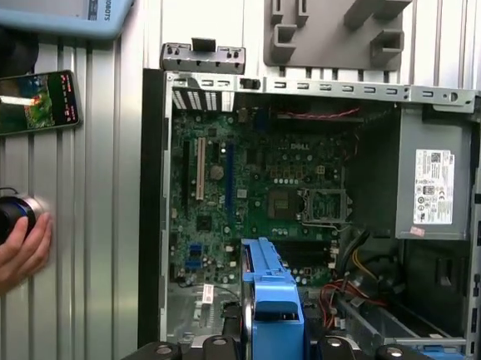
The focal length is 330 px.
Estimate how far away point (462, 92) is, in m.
0.324
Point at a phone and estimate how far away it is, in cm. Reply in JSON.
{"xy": [30, 103], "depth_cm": 45.9}
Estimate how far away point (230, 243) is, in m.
0.474
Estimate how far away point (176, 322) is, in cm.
37.9
